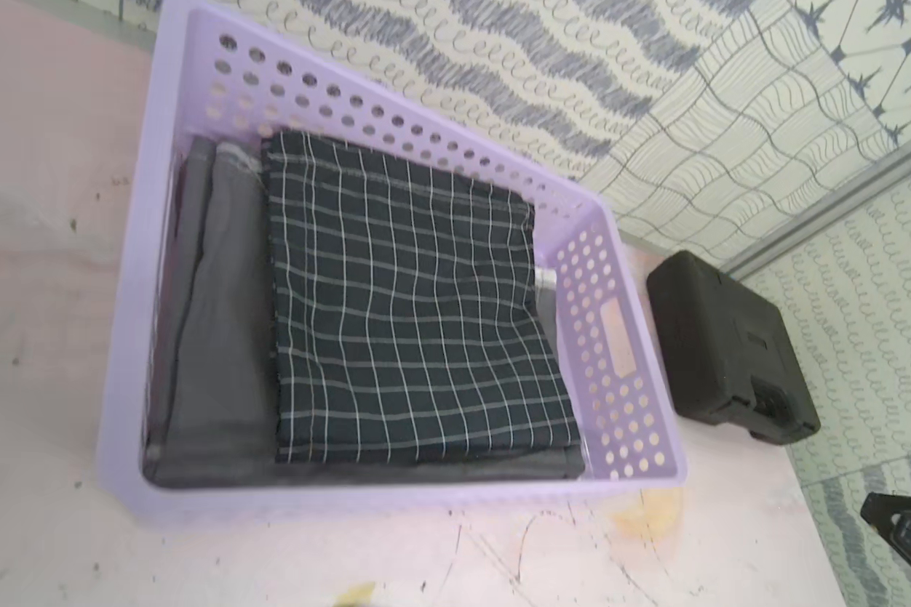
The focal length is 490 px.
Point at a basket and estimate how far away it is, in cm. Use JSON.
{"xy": [239, 83], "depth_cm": 29.0}
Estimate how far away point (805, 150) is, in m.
0.589
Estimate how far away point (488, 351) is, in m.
0.341
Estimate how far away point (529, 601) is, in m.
0.332
